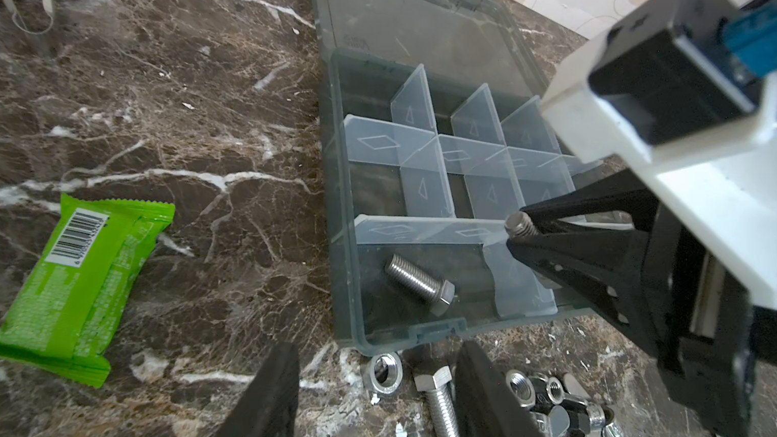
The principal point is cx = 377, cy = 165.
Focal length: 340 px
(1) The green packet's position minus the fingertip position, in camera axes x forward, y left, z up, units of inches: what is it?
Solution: (2.2, 5.5, -0.6)
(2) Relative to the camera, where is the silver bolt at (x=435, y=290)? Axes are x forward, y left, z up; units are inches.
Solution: (9.6, -1.7, -3.2)
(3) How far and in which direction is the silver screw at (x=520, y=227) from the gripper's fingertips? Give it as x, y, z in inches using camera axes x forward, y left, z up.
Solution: (4.5, -3.5, 0.7)
